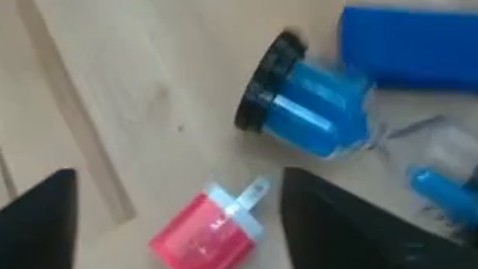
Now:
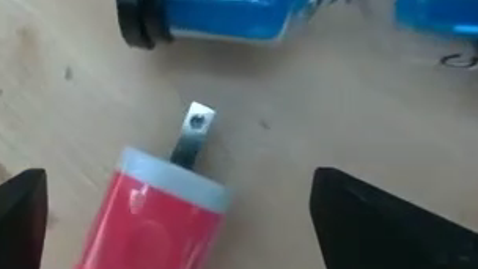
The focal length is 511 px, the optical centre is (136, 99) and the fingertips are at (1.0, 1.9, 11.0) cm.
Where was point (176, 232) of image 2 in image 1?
[226, 242]
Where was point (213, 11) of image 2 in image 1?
[294, 127]
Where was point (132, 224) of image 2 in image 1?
[202, 226]
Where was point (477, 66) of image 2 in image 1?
[445, 221]
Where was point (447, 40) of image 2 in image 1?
[430, 200]
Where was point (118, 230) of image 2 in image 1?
[191, 228]
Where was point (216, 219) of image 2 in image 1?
[252, 244]
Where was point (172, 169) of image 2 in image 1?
[238, 203]
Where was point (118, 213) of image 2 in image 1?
[195, 217]
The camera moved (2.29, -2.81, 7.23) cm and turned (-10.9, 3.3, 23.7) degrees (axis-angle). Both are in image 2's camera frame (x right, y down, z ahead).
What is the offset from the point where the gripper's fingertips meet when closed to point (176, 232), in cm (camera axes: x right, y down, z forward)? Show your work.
Same point in image 1: (226, 242)
Lens distortion: small
Corrected for the turn = (226, 242) rotated by (10.9, -3.3, -23.7) degrees = (223, 103)
Shift in y = 103 - 232 = -129 px
Pixels from centre = 103 - 99 = 4 px
Depth = (focal length × move down - pixels from centre × move ahead) / shift = (511 × (-2.81) - 4 × 7.23) / (-129) = (-1435.91 - 28.92) / (-129) = -1464.83 / (-129) = 11.4 cm
Right of the camera = (x - centre x) × depth / focal length = (176 - 136) × 11.4 / 511 = 0.9 cm
Down from the camera = (y - centre y) × depth / focal length = (232 - 99) × 11.4 / 511 = 3.0 cm
From the fingertips = (right, down, depth) - fingertips = (0.9, 3.0, 11.4) - (1.0, 1.9, 11.0) = (-0.1, 1.1, 0.4) cm
If I closed now, would that point be between the fingertips? maybe
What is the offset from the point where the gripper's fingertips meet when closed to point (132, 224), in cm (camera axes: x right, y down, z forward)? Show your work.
Same point in image 1: (202, 226)
Lens distortion: small
Corrected for the turn = (202, 226) rotated by (10.9, -3.3, -23.7) degrees = (196, 99)
Shift in y = 99 - 224 = -125 px
Pixels from centre = 99 - 99 = 0 px
Depth = (focal length × move down - pixels from centre × move ahead) / shift = (511 × (-2.81) - 0 × 7.23) / (-125) = (-1435.91 - 0) / (-125) = -1435.91 / (-125) = 11.5 cm
Right of the camera = (x - centre x) × depth / focal length = (132 - 136) × 11.5 / 511 = -0.1 cm
Down from the camera = (y - centre y) × depth / focal length = (224 - 99) × 11.5 / 511 = 2.8 cm
From the fingertips = (right, down, depth) - fingertips = (-0.1, 2.8, 11.5) - (1.0, 1.9, 11.0) = (-1.1, 0.9, 0.5) cm
If I closed now, would that point be between the fingertips? maybe
